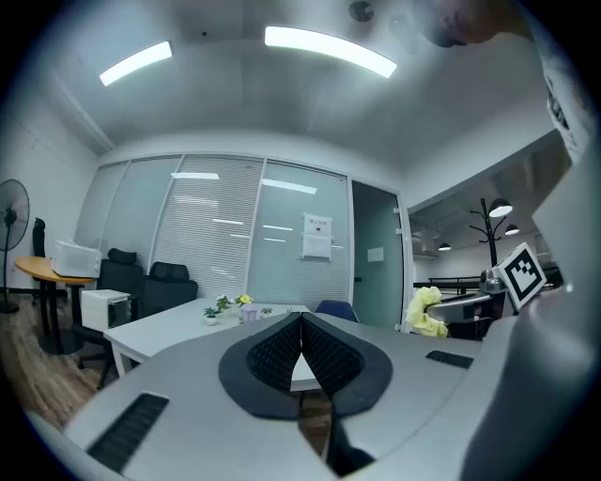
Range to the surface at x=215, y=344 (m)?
I'd say 0.058 m.
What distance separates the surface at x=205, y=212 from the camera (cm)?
The depth is 135.3 cm.
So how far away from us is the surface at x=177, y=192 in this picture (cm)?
The camera is 132.0 cm from the surface at x=177, y=192.
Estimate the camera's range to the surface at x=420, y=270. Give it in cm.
The camera is 203.8 cm from the surface at x=420, y=270.
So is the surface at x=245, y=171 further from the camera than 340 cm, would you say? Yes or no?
no
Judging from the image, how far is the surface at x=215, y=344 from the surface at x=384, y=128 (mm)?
About 3024 mm.
